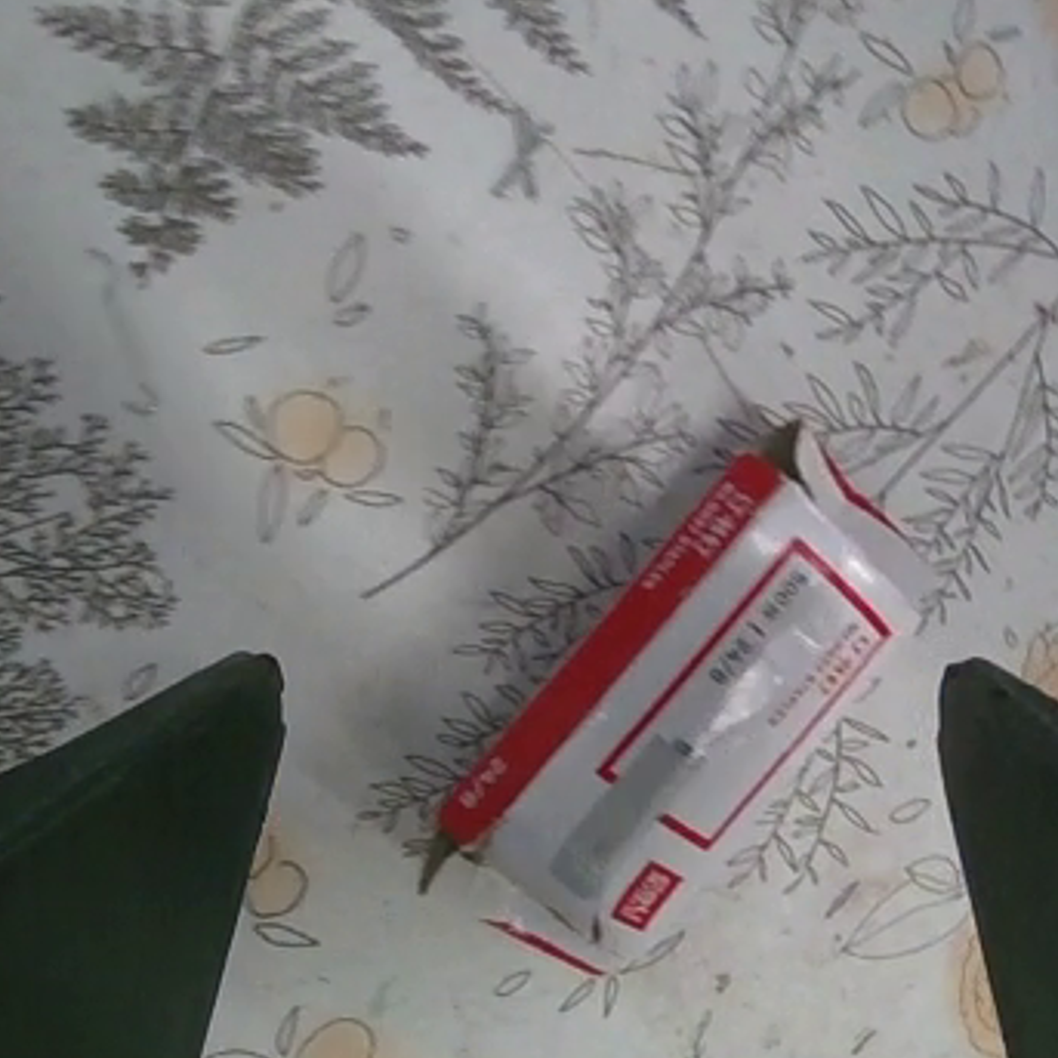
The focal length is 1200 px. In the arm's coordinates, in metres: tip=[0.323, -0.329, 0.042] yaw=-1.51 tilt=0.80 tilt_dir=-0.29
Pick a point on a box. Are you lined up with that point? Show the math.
Box: pixel (609, 803)
Spot straight below the gripper: (537, 627)
Gap right in the image ≈ 0.006 m
Gap up in the image ≈ -0.021 m
Image right, in the arm's axes = (cos(yaw), sin(yaw)) = (cos(-1.51), sin(-1.51)) = (0.061, -0.998)
Image up, in the arm's axes = (-sin(yaw), cos(yaw)) = (0.998, 0.061)
Move = gap right × image right + gap up × image up = 0.006 × (0.061, -0.998) + (-0.021) × (0.998, 0.061) = (-0.021, -0.007) m
Goal = tip + move = (0.323, -0.329) + (-0.021, -0.007) = (0.302, -0.336) m
Distance to move = √((-0.021)² + (-0.007)²) = 0.022 m
Lined up (within 0.02 m)? 0.022 ≥ 0.02, so no
